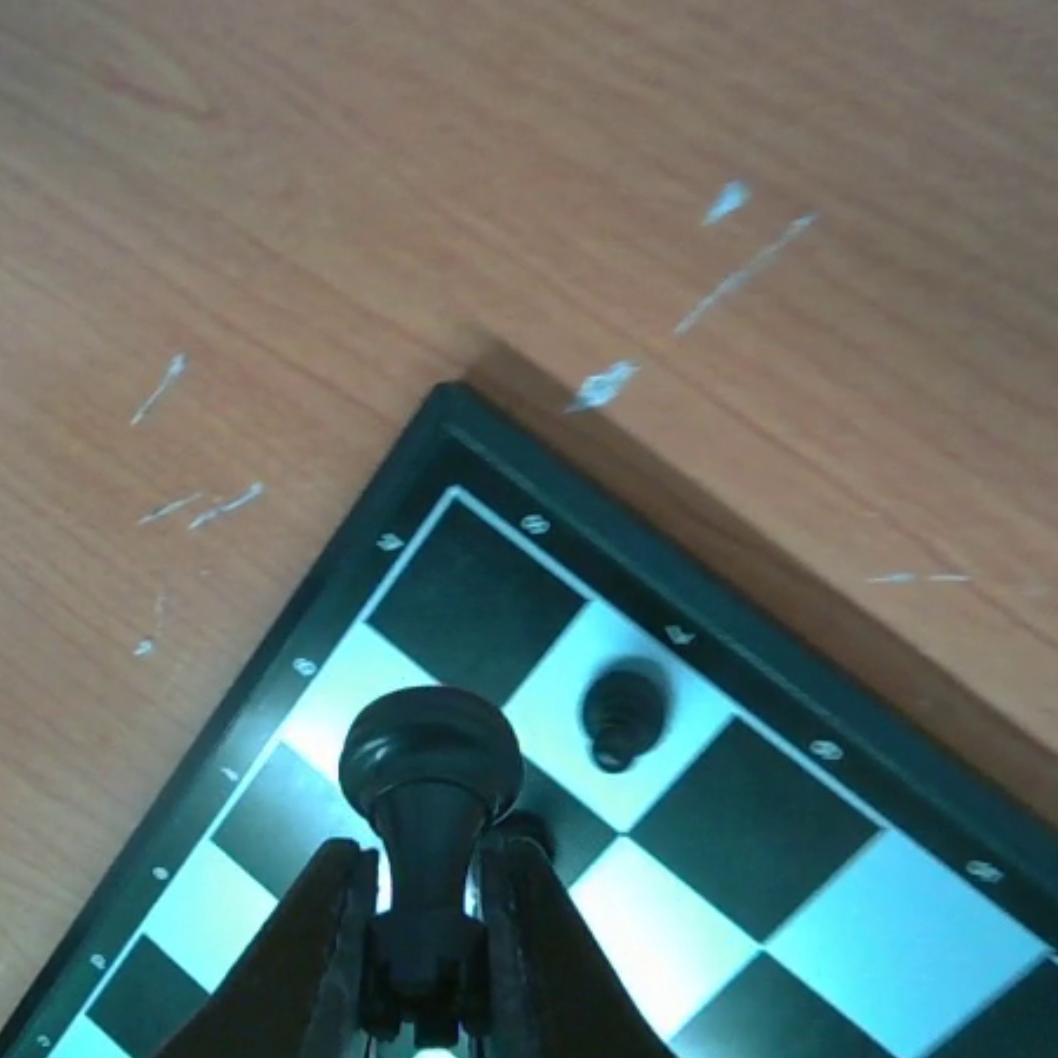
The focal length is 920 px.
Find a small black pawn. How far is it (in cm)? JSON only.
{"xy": [624, 711], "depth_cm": 15.5}
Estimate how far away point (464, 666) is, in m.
0.175
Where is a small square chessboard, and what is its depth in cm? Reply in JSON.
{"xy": [859, 941], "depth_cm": 16.0}
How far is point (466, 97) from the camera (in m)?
0.173
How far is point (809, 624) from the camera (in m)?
0.169
